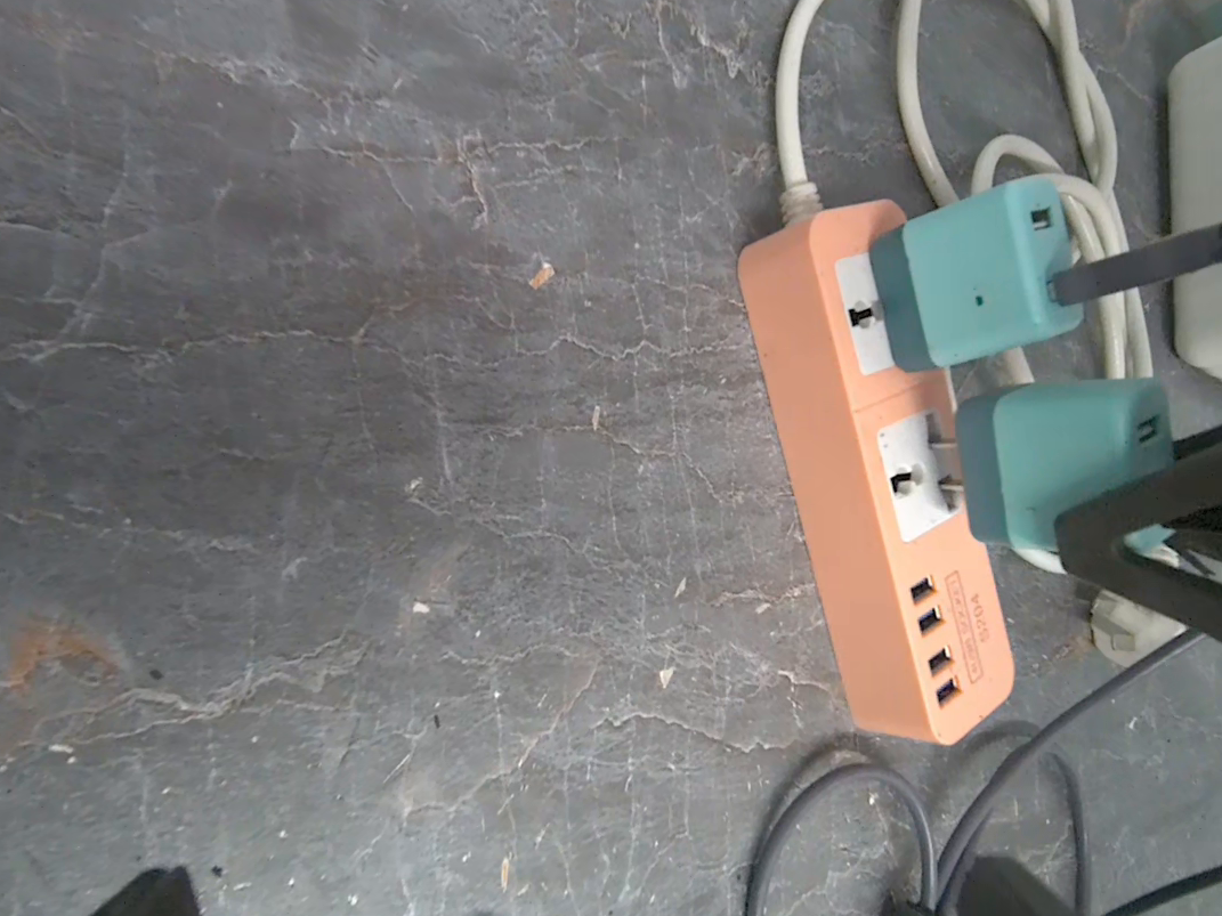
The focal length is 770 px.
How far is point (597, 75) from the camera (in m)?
0.23
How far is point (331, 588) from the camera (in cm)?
17.5
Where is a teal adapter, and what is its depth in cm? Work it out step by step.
Pixel: (964, 265)
Edges: (957, 202), (996, 354)
Span in pixels = sqrt((996 - 957)^2 + (354 - 202)^2) = 157 px
Physical span ≈ 4.1 cm
Distance = focal length * physical span / span in pixels = 770 * 4.1 / 157 = 20.1 cm
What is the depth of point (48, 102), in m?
0.15
